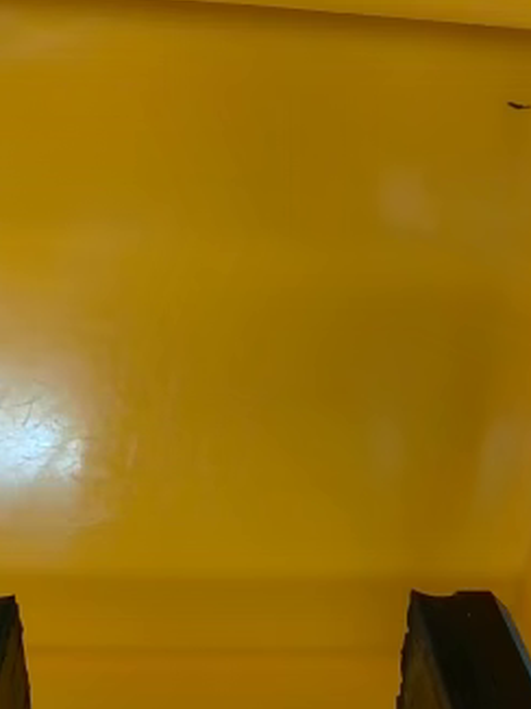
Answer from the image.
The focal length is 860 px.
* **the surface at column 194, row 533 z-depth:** 339 millimetres.
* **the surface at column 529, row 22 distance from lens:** 186 millimetres.
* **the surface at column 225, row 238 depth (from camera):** 275 millimetres.
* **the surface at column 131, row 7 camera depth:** 233 millimetres.
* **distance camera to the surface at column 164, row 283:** 281 millimetres.
